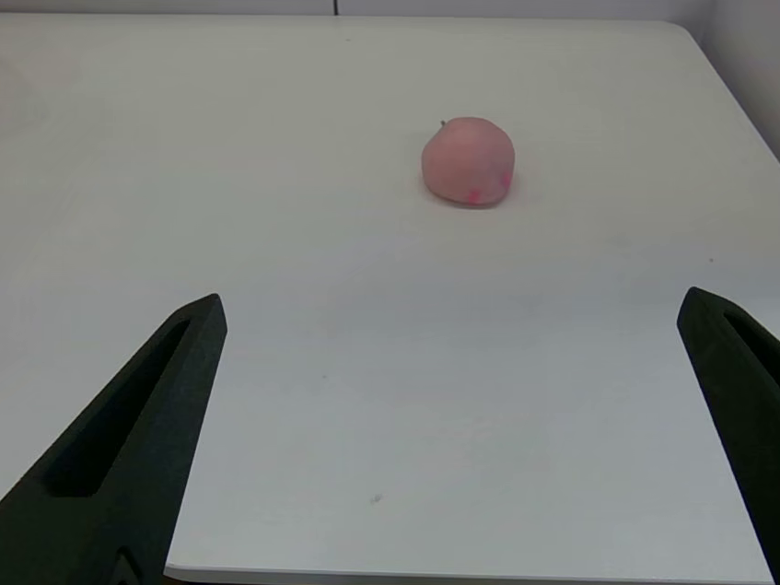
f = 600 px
Measure the width of the peach from the image. Tell me briefly. Maybe 2.5 inches.
